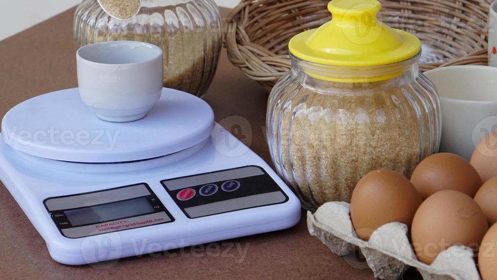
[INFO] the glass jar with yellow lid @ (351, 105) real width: 12 cm.
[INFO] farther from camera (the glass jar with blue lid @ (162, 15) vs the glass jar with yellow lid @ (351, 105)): The glass jar with blue lid.
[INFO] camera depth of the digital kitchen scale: 79 cm.
